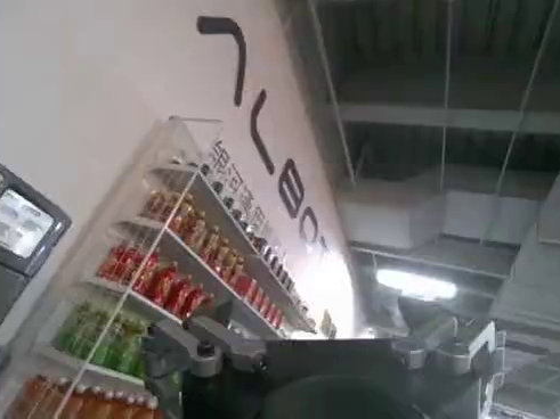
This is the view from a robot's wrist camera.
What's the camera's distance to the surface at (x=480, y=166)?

That's 4.49 meters.

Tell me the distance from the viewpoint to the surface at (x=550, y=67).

Its depth is about 3.25 meters.

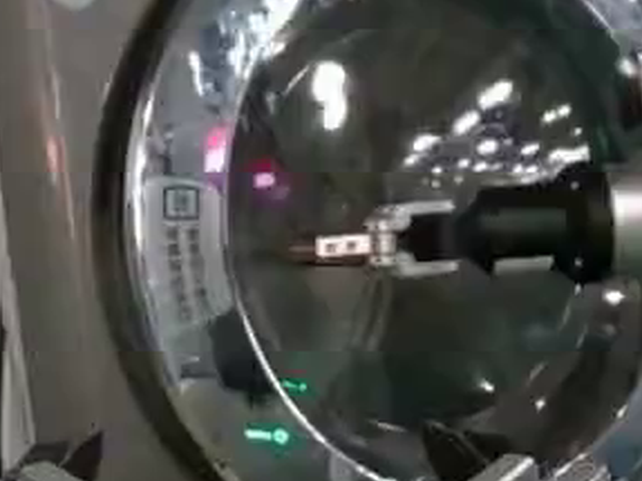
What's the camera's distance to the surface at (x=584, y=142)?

That's 0.68 meters.

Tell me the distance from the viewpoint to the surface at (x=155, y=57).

Its depth is about 0.52 meters.

